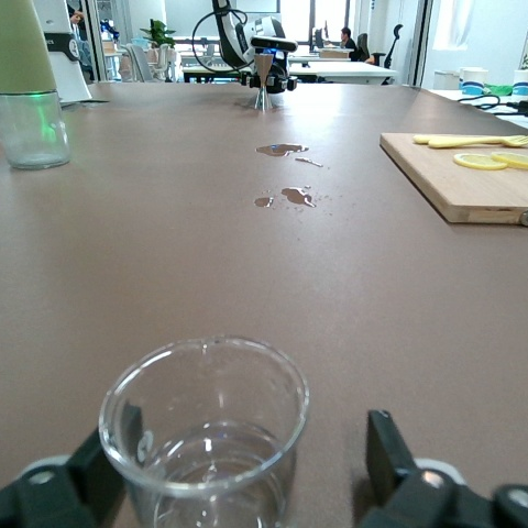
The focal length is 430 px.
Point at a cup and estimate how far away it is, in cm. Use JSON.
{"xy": [204, 418], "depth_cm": 16.0}
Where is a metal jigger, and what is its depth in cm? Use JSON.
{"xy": [262, 59], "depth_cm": 94.2}
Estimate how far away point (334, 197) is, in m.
0.421
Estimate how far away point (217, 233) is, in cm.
33.8
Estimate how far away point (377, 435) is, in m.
0.132
